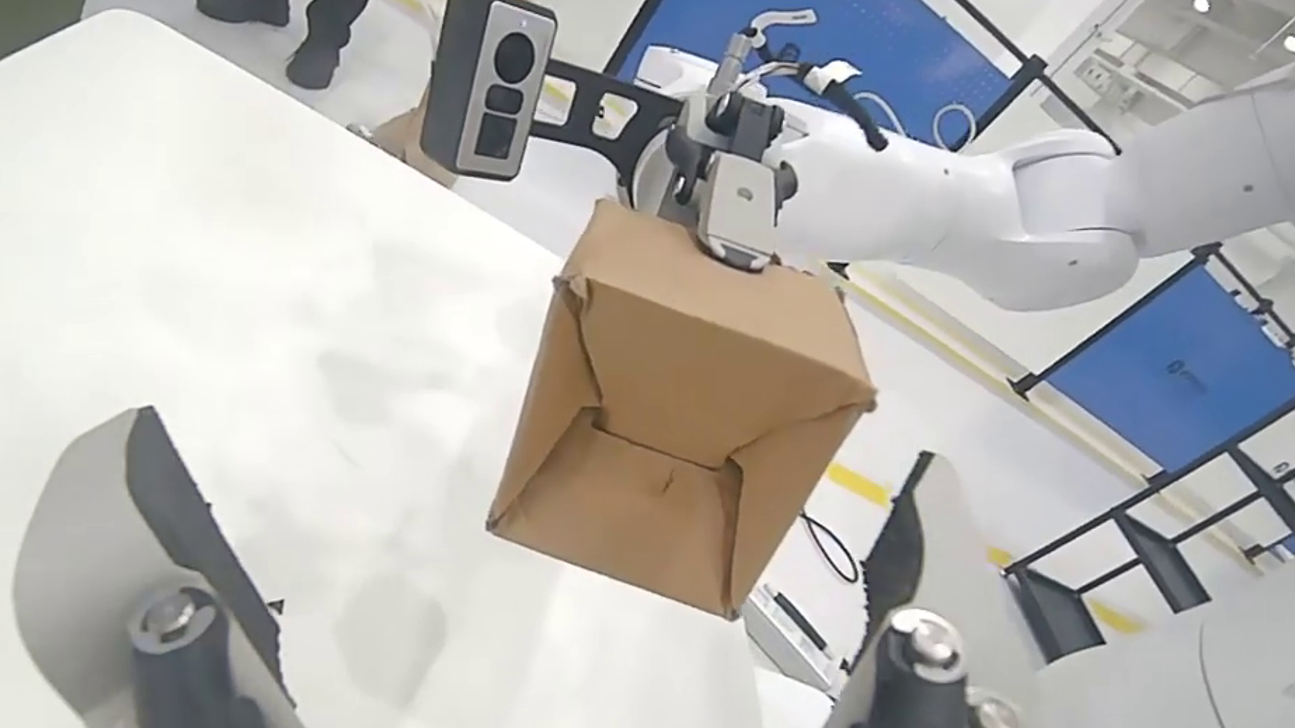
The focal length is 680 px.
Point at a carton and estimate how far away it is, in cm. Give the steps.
Location: (689, 375)
Edge pixels: (535, 361), (825, 468)
Size in pixels = sqrt((825 - 535)**2 + (468 - 361)**2) = 309 px
Physical size ~ 7.6 cm
Distance from the camera = focal length * physical size / size in pixels = 680 * 7.6 / 309 = 16.7 cm
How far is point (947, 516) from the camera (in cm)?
10.2
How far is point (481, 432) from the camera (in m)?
0.452
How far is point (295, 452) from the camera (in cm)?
36.0
